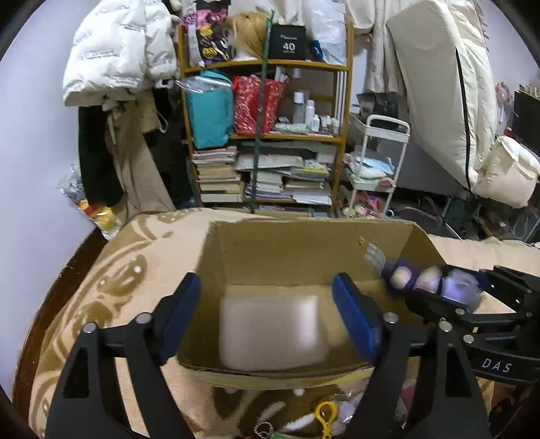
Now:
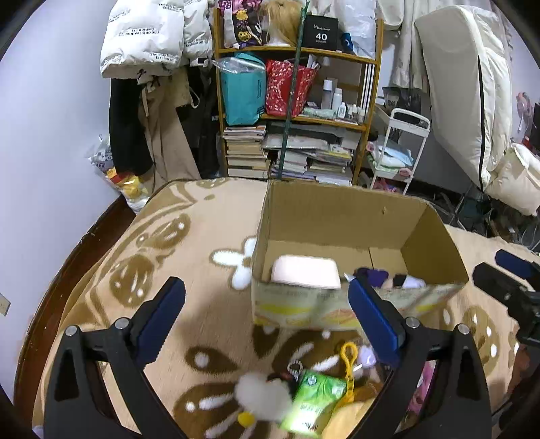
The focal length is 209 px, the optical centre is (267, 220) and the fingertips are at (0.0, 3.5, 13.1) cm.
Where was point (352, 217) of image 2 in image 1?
[324, 251]
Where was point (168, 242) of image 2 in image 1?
[125, 288]
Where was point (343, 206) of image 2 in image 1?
[310, 240]
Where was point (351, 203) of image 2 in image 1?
[320, 236]
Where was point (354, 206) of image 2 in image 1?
[324, 239]
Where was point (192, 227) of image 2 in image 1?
[149, 270]
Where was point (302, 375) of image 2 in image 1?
[272, 436]
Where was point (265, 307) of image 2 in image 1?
[215, 376]
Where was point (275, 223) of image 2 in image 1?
[230, 267]
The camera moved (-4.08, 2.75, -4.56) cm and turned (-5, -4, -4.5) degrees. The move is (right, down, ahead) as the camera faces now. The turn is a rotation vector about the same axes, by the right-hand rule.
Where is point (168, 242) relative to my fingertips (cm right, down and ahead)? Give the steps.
Match in image 1: (125, 288)
Lens distortion: too large to triangulate
Depth ≈ 32.2 cm
Right of the camera ≈ -16.6 cm
Down from the camera ≈ 3.8 cm
From the fingertips = (right, down, depth) - fingertips = (-16.6, 3.8, 32.2) - (0.0, 3.5, 13.1) = (-16.6, 0.3, 19.1) cm
Is that point where the fingertips would close? no
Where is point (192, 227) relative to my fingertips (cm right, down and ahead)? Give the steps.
Match in image 1: (149, 270)
Lens distortion: too large to triangulate
Depth ≈ 34.9 cm
Right of the camera ≈ -13.1 cm
Down from the camera ≈ 1.1 cm
From the fingertips = (right, down, depth) - fingertips = (-13.1, 1.1, 34.9) - (0.0, 3.5, 13.1) = (-13.1, -2.4, 21.8) cm
Is that point where the fingertips would close? no
